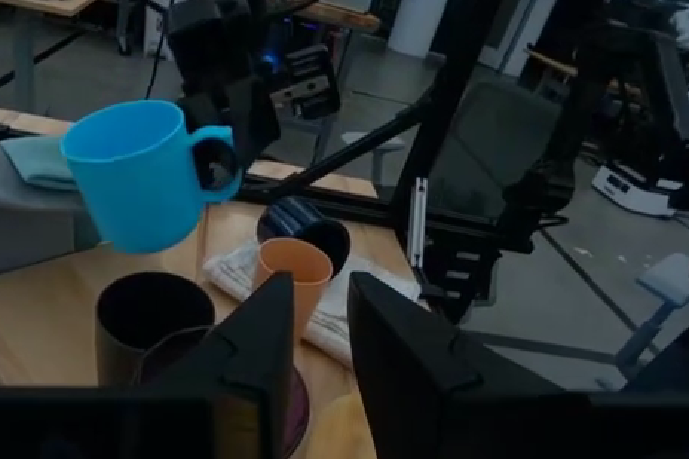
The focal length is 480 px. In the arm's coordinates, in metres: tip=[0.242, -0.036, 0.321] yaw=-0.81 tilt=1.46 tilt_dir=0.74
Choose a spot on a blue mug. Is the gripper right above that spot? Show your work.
Blue mug: at (140, 223)
Spot straight below the gripper: below the picture
Error right in the picture ≈ -0.088 m
Error up in the picture ≈ 0.212 m
Picture right, in the arm's axes = (cos(yaw), sin(yaw)) = (cos(-0.81), sin(-0.81)) = (0.689, -0.724)
Picture up, in the arm's axes = (-sin(yaw), cos(yaw)) = (0.724, 0.689)
Move = error right × picture right + error up × picture up = -0.088 × (0.689, -0.724) + 0.212 × (0.724, 0.689) = (0.093, 0.210) m
Target = tip + move = (0.242, -0.036) + (0.093, 0.210) = (0.335, 0.174) m
Distance to move = √(0.093² + 0.210²) = 0.230 m
Lined up (within 0.02 m)? 0.230 ≥ 0.02, so no
